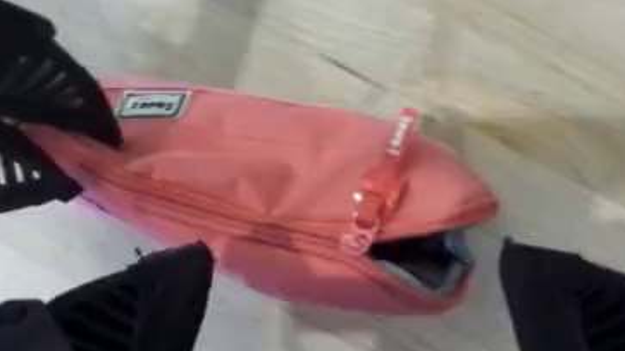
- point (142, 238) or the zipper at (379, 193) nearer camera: the zipper at (379, 193)
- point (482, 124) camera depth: 33.0 cm
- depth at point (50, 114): 26.6 cm
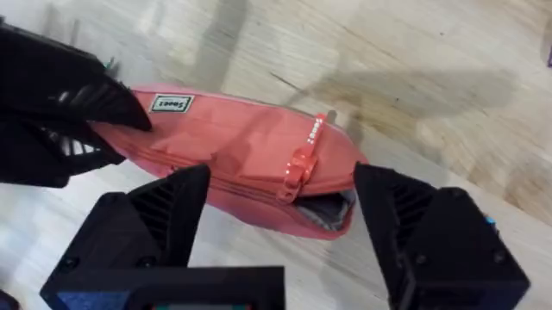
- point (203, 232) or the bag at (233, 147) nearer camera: the bag at (233, 147)
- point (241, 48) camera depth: 29.3 cm
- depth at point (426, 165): 28.1 cm
